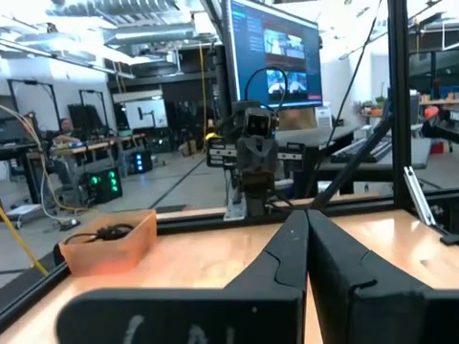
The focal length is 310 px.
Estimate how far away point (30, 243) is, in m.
3.105
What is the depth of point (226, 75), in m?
1.065
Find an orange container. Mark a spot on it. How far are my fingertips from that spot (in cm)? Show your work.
Where the fingertips would meet: pixel (302, 228), depth ≈ 11.0 cm
Orange container: pixel (98, 257), depth ≈ 55.7 cm
Forward = object depth - fingertip depth = 55.7 - 11.0 = 44.7 cm
Right of the fingertips ≈ -32.9 cm
Down from the fingertips ≈ 13.1 cm
Total distance = √(forward² + right² + down²) = √(44.7² + (-32.9)² + 13.1²) = 57.0 cm
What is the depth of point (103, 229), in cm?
64.6
